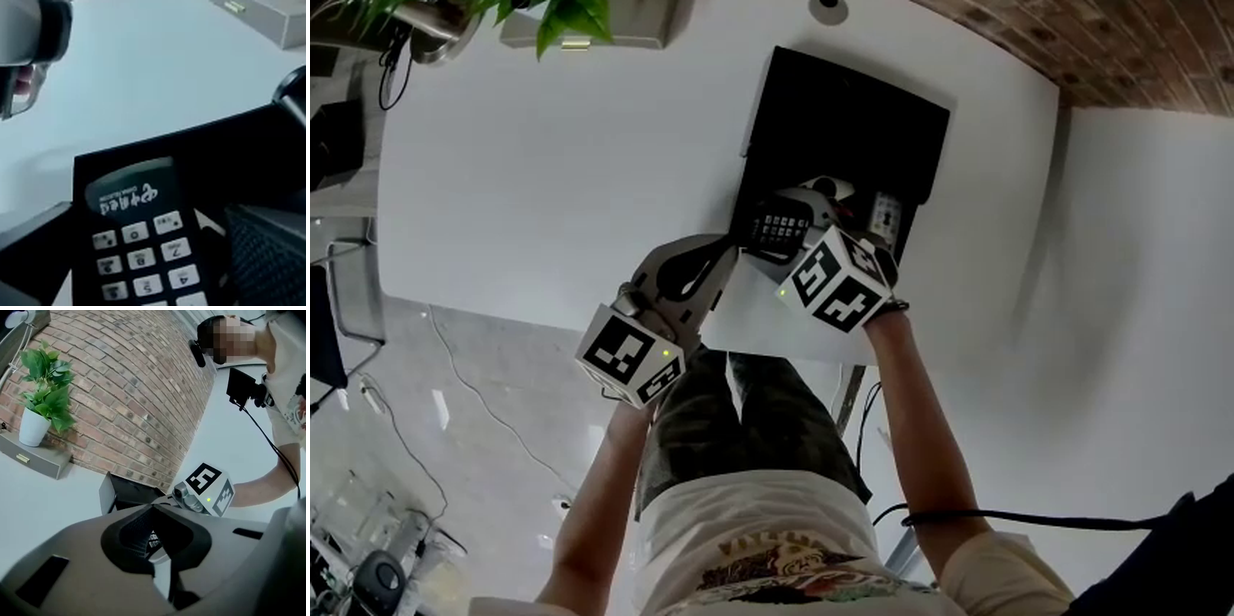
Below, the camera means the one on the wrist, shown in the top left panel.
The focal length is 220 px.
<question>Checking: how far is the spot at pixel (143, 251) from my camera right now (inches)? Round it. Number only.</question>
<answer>4</answer>
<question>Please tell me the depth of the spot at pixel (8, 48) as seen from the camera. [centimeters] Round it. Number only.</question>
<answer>6</answer>
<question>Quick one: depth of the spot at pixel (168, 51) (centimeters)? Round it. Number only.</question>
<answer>28</answer>
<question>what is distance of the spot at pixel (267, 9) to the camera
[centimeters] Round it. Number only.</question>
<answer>24</answer>
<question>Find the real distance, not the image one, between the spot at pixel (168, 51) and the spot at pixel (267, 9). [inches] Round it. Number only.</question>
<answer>6</answer>
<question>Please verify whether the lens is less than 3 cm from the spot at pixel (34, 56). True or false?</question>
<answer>false</answer>
